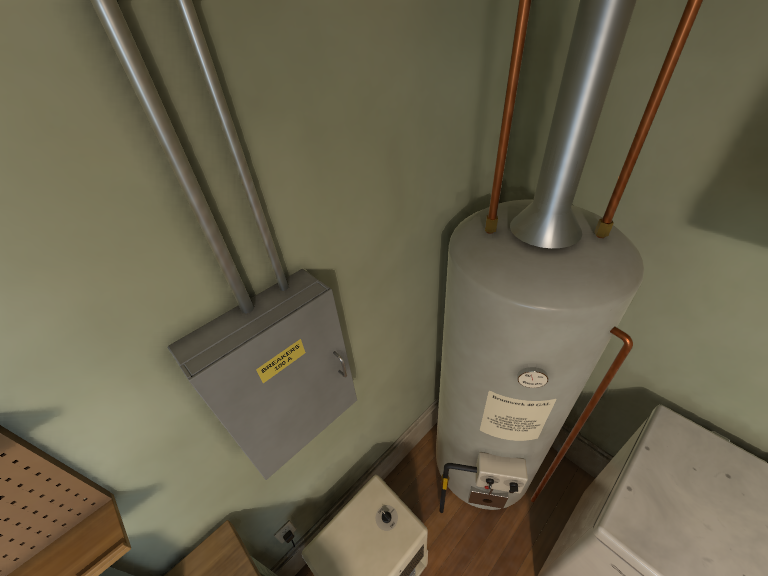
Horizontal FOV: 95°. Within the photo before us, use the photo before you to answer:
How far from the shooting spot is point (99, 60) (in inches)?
17.51

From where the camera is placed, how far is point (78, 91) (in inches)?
17.48

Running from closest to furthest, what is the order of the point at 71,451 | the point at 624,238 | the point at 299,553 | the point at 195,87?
the point at 195,87 < the point at 71,451 < the point at 624,238 < the point at 299,553

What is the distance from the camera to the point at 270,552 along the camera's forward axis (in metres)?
1.369

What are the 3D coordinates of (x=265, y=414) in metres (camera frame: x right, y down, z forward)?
(-0.270, 0.288, 0.799)

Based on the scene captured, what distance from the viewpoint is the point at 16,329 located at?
50.6 centimetres

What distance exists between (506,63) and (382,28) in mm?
520

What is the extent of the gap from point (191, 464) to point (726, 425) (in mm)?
1680

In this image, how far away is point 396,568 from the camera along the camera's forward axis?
44.88 inches

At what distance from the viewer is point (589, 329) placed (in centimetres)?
84.1

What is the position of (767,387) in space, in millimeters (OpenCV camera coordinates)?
(1150, 298, 1052)

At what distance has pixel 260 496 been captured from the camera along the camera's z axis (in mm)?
1145

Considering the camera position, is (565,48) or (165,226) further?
(565,48)

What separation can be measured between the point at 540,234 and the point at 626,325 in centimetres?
69.0

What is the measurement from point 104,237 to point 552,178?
87.6cm

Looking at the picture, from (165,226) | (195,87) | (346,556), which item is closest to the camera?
(195,87)

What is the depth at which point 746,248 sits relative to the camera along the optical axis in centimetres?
92.4

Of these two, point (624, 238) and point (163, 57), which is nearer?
point (163, 57)

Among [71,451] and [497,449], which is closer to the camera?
[71,451]

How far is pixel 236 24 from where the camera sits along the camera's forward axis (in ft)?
1.738

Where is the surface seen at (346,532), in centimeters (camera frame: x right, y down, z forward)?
(-13.1, 85.1, 122.1)

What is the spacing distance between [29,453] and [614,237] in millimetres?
1295

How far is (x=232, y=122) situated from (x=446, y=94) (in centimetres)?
59.9
